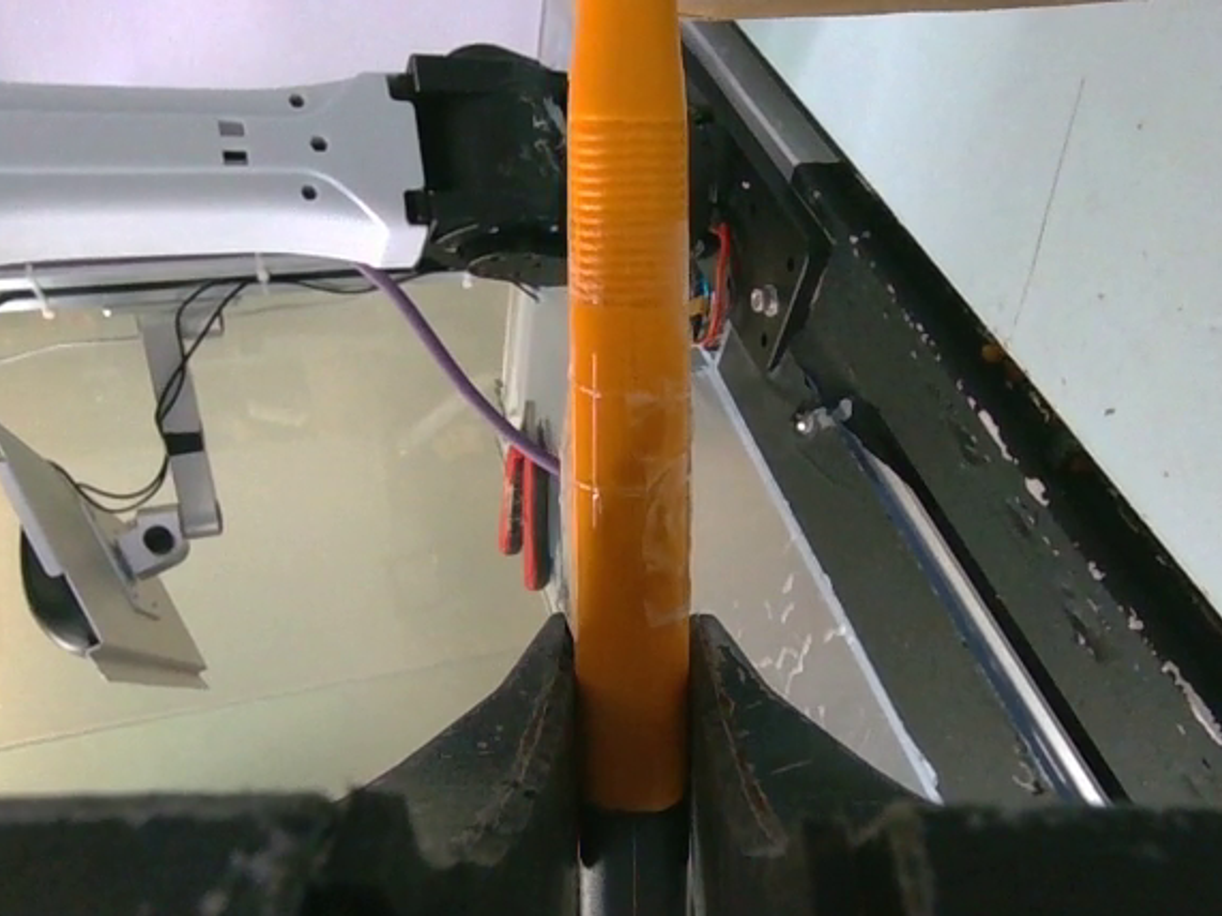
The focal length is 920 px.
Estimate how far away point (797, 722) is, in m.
0.096
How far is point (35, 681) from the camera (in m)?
1.374
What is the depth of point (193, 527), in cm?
80.0
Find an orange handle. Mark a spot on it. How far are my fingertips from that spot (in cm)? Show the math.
Where the fingertips would meet: pixel (634, 626), depth ≈ 14.9 cm
Orange handle: pixel (628, 108), depth ≈ 11.1 cm
Ahead = object depth - fingertip depth = 11.1 - 14.9 = -3.8 cm
Right of the fingertips ≈ -0.1 cm
Down from the fingertips ≈ -6.7 cm
Straight-line distance = √(ahead² + right² + down²) = √((-3.8)² + (-0.1)² + (-6.7)²) = 7.7 cm
